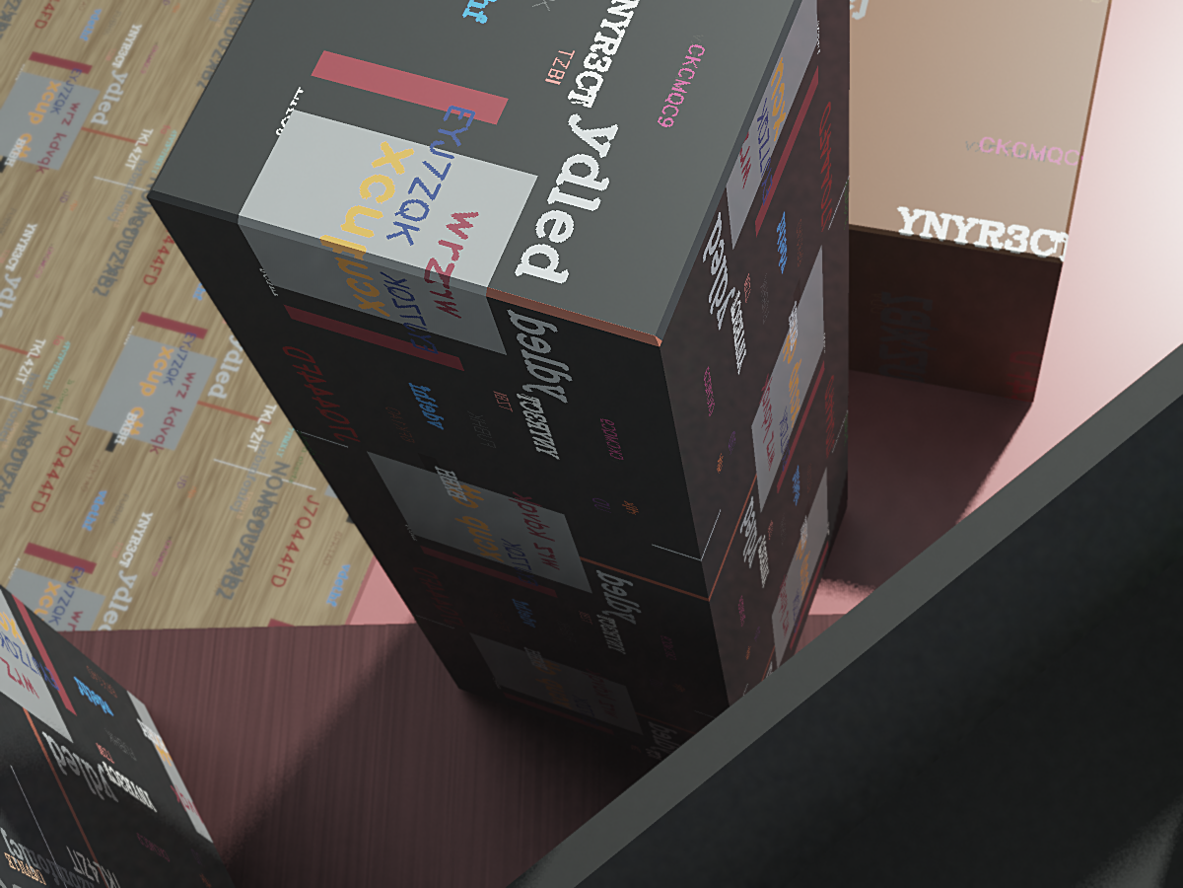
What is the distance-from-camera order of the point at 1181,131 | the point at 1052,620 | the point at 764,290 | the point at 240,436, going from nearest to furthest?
the point at 764,290 → the point at 1052,620 → the point at 1181,131 → the point at 240,436

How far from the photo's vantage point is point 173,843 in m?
0.37

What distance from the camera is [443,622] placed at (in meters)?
0.37

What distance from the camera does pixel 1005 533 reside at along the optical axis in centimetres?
29.3

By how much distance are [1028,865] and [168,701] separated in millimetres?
194

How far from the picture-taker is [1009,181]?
1.252 feet

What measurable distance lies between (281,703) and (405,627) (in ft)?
0.11

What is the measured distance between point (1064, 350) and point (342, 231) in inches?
10.02

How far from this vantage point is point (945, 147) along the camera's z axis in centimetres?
38.7

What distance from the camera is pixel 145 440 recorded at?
4.951 feet

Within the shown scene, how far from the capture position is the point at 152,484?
1492 mm

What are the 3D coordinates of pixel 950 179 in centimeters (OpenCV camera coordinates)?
(7.4, -5.4, 38.3)

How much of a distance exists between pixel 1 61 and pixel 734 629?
1.52m

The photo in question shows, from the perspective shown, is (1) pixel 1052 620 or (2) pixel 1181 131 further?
(2) pixel 1181 131

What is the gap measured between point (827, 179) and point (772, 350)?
0.090 ft

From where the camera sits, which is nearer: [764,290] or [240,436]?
[764,290]

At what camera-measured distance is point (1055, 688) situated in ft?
1.31

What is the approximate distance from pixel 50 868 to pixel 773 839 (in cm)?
13.5

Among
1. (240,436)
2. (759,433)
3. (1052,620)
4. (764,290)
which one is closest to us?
(764,290)

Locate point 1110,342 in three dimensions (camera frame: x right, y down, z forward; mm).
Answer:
(121, -24, 436)

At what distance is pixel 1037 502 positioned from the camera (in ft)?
0.96

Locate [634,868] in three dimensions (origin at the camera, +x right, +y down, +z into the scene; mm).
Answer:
(7, 67, 294)
